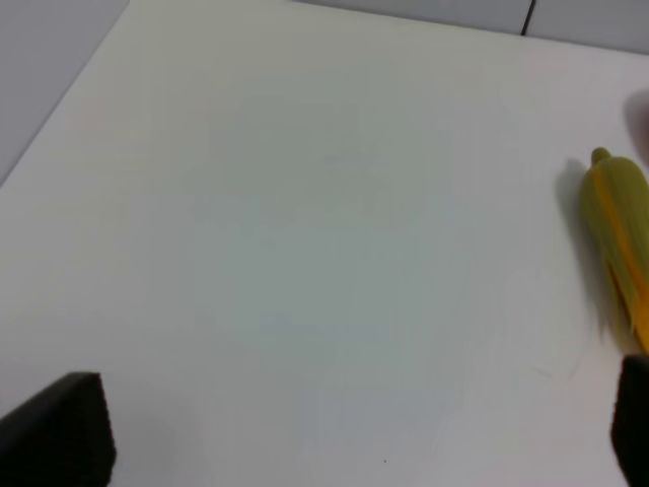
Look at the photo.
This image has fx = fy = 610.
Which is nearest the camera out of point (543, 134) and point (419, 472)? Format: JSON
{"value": "point (419, 472)"}

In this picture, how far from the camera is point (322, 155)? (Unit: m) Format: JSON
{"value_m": 0.477}

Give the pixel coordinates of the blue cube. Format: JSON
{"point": null}

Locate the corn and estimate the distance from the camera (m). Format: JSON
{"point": [619, 245], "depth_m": 0.404}

